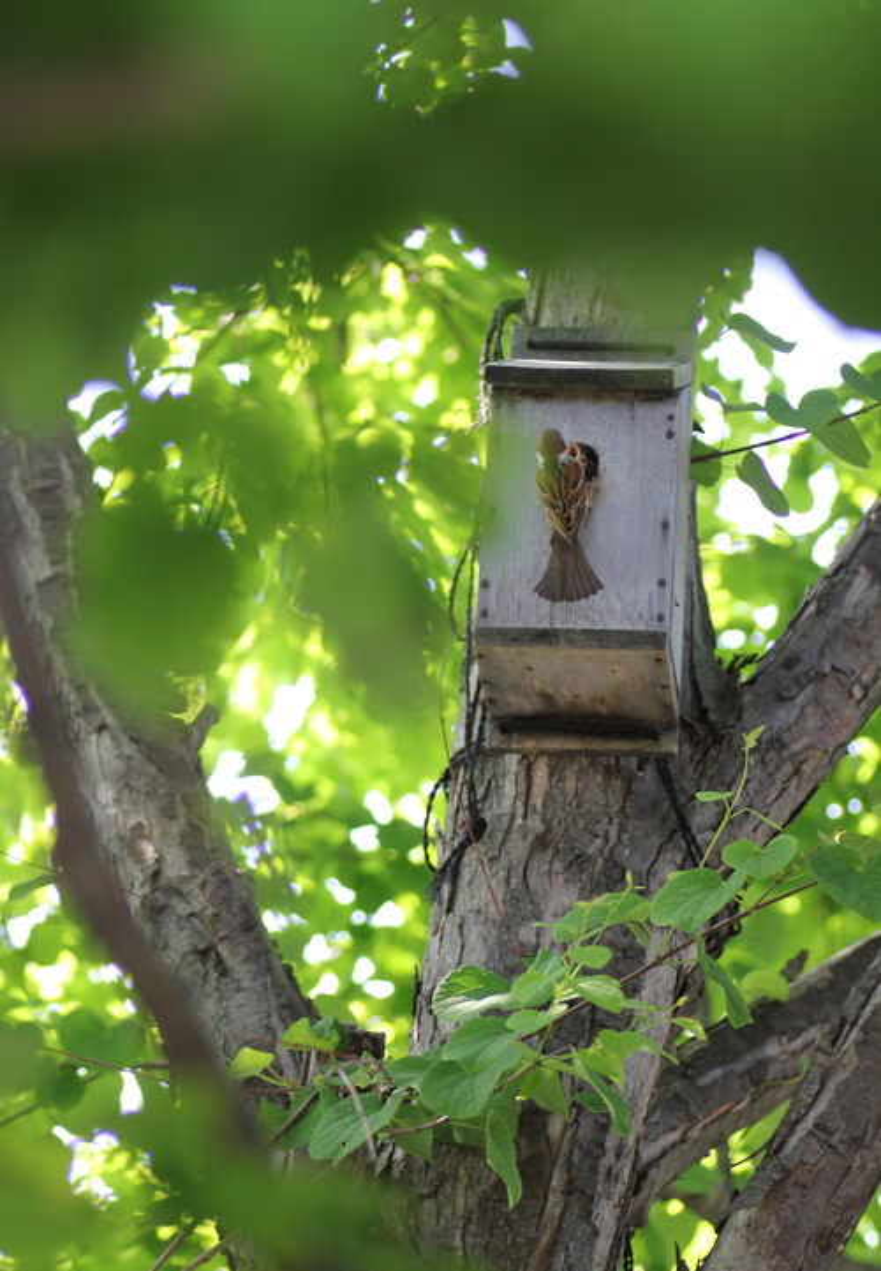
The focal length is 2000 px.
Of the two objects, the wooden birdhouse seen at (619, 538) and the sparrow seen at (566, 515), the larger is the wooden birdhouse.
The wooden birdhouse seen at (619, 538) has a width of 0.16 meters.
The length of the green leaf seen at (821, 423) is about 0.09 meters.
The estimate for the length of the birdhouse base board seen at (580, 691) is 0.16 meters.
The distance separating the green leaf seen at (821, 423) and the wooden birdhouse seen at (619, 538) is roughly 0.18 meters.
